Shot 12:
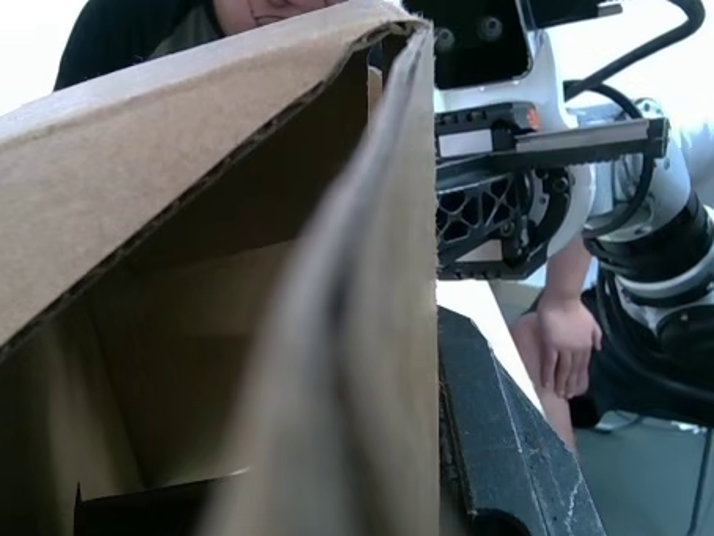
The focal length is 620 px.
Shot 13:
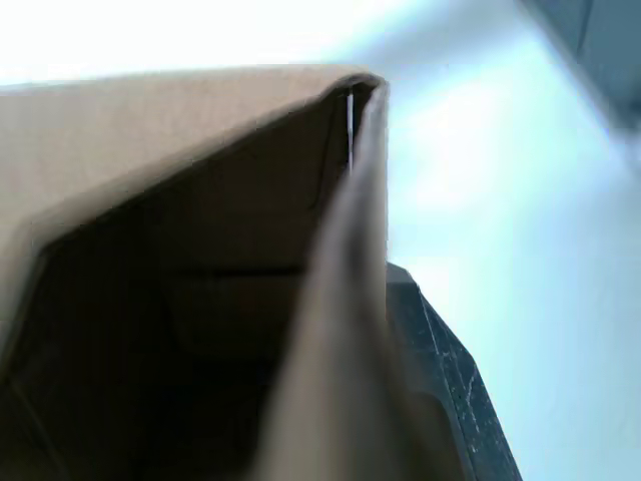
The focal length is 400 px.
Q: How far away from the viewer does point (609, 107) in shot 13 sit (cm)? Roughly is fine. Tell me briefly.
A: The range from the camera to point (609, 107) in shot 13 is 23 centimeters.
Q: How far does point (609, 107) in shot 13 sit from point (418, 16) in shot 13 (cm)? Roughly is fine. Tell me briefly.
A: The distance from point (418, 16) in shot 13 to point (609, 107) in shot 13 is 14 centimeters.
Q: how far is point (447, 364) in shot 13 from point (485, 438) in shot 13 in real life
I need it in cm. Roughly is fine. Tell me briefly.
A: The 3D distance between point (485, 438) in shot 13 and point (447, 364) in shot 13 comes to 1 centimeter.
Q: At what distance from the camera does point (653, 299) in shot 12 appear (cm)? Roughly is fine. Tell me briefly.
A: Point (653, 299) in shot 12 lies at roughly 36 centimeters from the camera.
